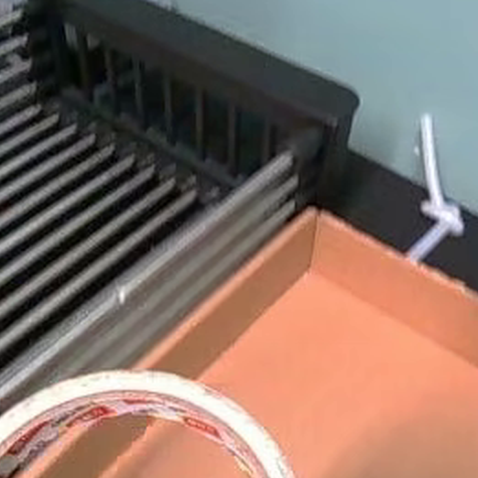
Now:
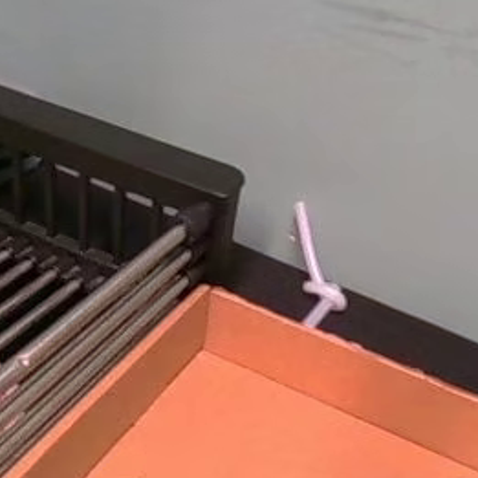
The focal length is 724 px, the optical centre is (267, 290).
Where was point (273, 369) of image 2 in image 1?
[376, 297]
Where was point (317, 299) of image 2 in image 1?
[433, 222]
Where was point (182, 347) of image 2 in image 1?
[286, 270]
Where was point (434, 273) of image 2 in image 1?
out of view
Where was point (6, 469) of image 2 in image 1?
hidden
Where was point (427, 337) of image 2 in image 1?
out of view
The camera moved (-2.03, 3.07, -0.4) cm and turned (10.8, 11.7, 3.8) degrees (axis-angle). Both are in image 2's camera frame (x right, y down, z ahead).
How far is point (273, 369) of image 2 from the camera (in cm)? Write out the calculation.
Same point in image 1: (376, 297)
Lens distortion: small
With the camera's turn undone = (376, 297) rotated by (-10.8, -11.7, -3.8) degrees = (232, 433)
Parallax in y = 433 - 369 = 64 px
Pixels from centre = 433 - 290 = 143 px
Depth = (focal length * move down - pixels from centre * move ahead) / parallax = (724 * 3.07 - 143 * (-0.4)) / 64 = (2222.68 - (-57.2)) / 64 = 2279.88 / 64 = 35.6 cm
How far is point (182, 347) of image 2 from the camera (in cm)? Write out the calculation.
Same point in image 1: (286, 270)
Lens distortion: small
With the camera's turn undone = (286, 270) rotated by (-10.8, -11.7, -3.8) degrees = (139, 412)
Parallax in y = 412 - 347 = 65 px
Pixels from centre = 412 - 290 = 122 px
Depth = (focal length * move down - pixels from centre * move ahead) / parallax = (724 * 3.07 - 122 * (-0.4)) / 65 = (2222.68 - (-48.8)) / 65 = 2271.48 / 65 = 34.9 cm
